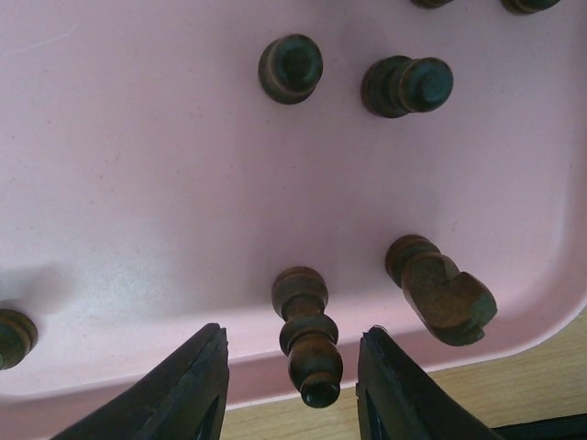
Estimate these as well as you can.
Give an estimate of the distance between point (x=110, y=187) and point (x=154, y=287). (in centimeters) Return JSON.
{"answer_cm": 3.2}
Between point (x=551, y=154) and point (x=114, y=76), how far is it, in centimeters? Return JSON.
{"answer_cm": 12.6}
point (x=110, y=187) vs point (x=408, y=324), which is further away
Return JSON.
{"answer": "point (x=408, y=324)"}
